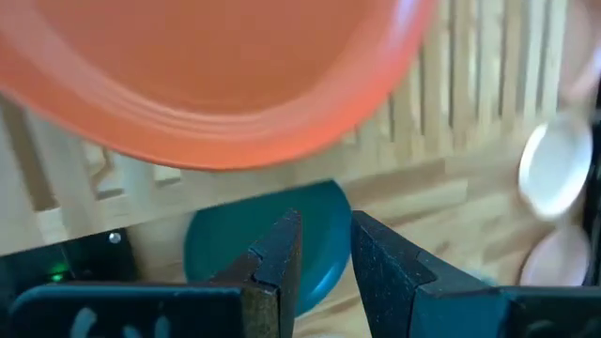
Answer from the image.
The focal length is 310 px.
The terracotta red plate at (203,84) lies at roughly 14.4 centimeters from the camera.
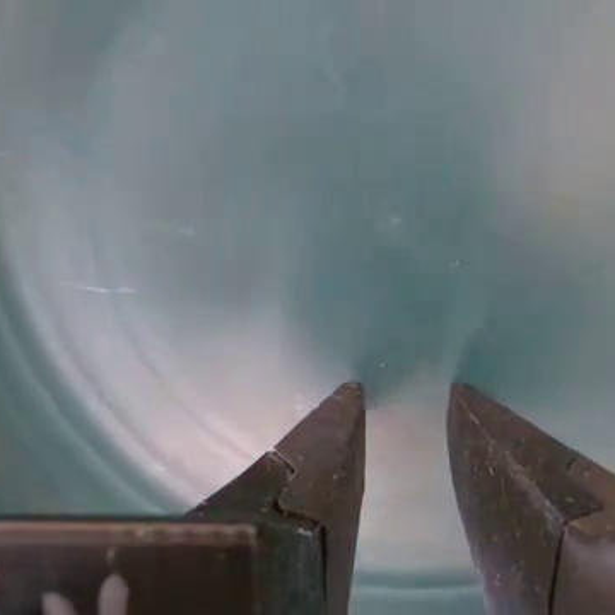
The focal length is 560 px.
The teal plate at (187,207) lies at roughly 10.5 centimeters from the camera.
